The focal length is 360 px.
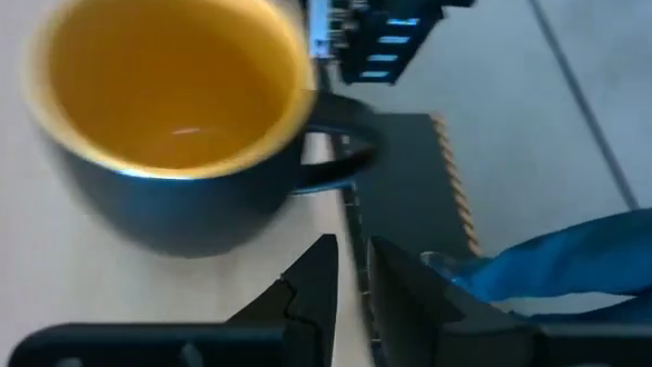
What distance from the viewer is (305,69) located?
0.130m

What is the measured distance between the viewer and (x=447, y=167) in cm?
153.1

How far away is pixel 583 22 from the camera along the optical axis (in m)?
2.256

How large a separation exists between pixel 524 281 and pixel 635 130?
1.629 meters

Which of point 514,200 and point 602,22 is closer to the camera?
point 514,200

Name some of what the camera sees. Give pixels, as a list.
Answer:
- mug (174, 116)

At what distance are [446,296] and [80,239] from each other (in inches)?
7.65

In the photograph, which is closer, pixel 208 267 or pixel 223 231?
pixel 223 231

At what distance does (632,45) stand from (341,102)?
302.2cm

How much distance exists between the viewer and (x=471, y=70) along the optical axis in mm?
1834

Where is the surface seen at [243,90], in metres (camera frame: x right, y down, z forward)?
(-0.037, -0.041, 0.159)

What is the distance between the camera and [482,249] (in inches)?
57.13

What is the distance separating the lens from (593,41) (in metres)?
2.208

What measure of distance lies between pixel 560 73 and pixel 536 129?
480 millimetres

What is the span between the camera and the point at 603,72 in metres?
2.120

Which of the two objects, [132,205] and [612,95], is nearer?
[132,205]

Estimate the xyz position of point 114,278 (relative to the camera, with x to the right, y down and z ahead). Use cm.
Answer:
(-11.1, 5.0, 18.5)

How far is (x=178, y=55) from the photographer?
0.147 metres
